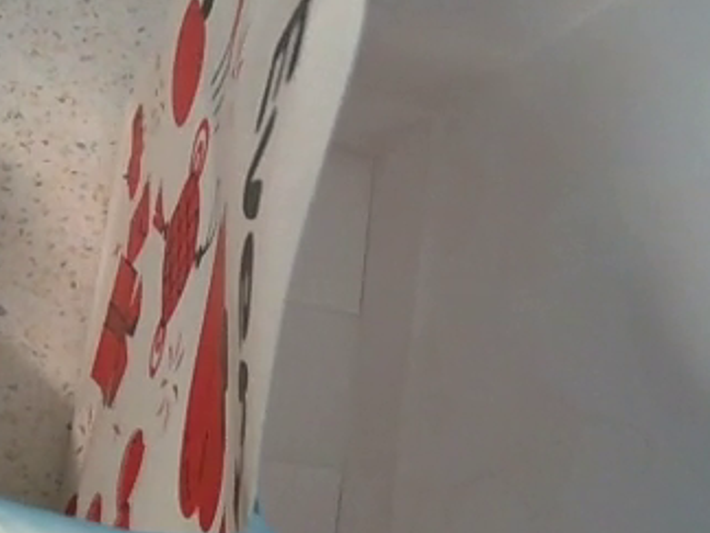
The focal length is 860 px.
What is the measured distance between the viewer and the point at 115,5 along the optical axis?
0.356 m

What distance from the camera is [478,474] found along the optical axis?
28.5 cm

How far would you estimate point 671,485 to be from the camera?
0.719 ft

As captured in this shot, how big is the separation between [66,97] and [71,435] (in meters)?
0.136

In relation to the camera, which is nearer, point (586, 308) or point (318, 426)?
point (586, 308)

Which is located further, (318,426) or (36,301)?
(318,426)

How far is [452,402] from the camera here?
30.5cm

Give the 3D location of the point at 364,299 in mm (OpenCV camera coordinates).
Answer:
(3, 13, 355)

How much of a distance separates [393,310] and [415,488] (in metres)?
0.069

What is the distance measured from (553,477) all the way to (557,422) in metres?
0.016

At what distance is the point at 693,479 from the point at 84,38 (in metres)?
0.275

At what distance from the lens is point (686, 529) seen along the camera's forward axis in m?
0.213

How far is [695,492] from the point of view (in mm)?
213

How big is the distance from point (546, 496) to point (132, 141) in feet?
0.621

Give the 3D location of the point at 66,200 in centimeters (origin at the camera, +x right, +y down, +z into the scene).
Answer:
(-11.5, -2.6, 33.1)

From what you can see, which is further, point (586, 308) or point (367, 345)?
point (367, 345)

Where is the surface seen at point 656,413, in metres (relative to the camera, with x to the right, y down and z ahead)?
(0.075, 0.037, 0.227)

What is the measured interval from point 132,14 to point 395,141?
0.408 feet

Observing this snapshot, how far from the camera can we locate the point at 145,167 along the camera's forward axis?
0.275 metres

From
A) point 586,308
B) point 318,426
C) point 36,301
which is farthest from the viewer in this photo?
point 318,426

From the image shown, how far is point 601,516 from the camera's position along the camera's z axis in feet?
0.773

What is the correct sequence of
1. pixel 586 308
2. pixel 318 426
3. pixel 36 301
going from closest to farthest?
pixel 586 308 → pixel 36 301 → pixel 318 426

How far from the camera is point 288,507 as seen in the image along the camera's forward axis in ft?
1.083
